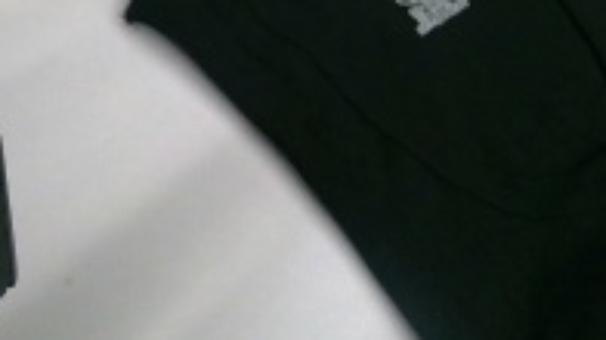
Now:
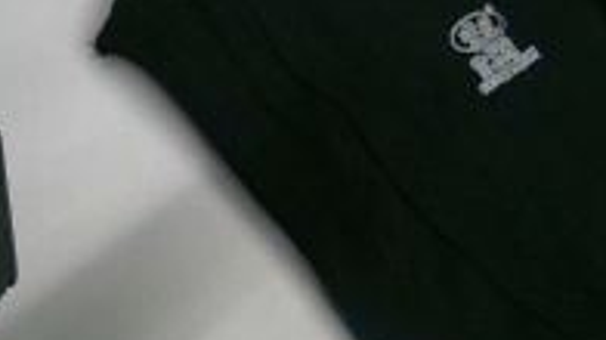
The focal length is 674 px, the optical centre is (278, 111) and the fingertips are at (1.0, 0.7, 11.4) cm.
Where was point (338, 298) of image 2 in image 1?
[324, 196]
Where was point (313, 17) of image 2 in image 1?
out of view
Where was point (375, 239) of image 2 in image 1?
[338, 143]
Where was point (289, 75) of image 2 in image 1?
[266, 30]
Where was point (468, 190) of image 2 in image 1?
[409, 105]
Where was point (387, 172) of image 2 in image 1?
[345, 95]
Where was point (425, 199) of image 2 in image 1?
[375, 113]
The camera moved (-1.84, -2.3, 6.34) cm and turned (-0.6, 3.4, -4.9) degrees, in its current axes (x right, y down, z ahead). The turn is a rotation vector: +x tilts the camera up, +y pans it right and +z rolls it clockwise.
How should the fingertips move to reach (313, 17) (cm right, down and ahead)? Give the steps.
Same point in image 1: out of view, so can't triangulate
Estimated depth ~ 18.4 cm
Right of the camera = (x - centre x) * depth / focal length = (313 - 278) * 18.4 / 674 = 1.0 cm
Down from the camera = (y - centre y) * depth / focal length = (17 - 111) * 18.4 / 674 = -2.6 cm
Offset = (right, down, depth) - fingertips = (1.0, -2.6, 18.4) - (1.0, 0.7, 11.4) = (0.0, -3.3, 7.0) cm
Between the fingers? no
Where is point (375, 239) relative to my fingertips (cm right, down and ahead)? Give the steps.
Same point in image 1: (338, 143)
Lens distortion: small
With the camera's turn undone = (338, 143) rotated by (0.6, -3.4, 4.9) degrees = (295, 139)
Shift in y = 139 - 239 = -100 px
Pixels from centre = 139 - 111 = 28 px
Depth = (focal length * move down - pixels from centre * move ahead) / shift = (674 * (-2.3) - 28 * 6.34) / (-100) = (-1550.2 - 177.52) / (-100) = -1727.72 / (-100) = 17.3 cm
Right of the camera = (x - centre x) * depth / focal length = (375 - 278) * 17.3 / 674 = 2.5 cm
Down from the camera = (y - centre y) * depth / focal length = (239 - 111) * 17.3 / 674 = 3.3 cm
Offset = (right, down, depth) - fingertips = (2.5, 3.3, 17.3) - (1.0, 0.7, 11.4) = (1.5, 2.6, 5.9) cm
Between the fingers? no
